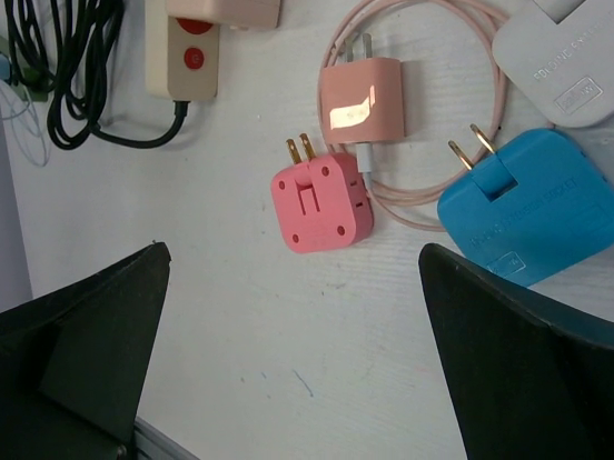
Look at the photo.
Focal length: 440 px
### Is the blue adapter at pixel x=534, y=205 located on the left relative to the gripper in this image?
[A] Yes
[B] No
B

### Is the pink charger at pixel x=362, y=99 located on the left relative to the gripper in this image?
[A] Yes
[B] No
B

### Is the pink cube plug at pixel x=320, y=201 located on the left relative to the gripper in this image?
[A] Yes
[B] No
B

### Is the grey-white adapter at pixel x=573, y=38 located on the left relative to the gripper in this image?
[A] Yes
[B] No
B

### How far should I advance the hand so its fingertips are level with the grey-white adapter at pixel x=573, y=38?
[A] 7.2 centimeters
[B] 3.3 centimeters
A

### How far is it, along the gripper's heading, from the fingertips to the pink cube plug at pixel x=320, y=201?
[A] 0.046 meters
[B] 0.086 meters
B

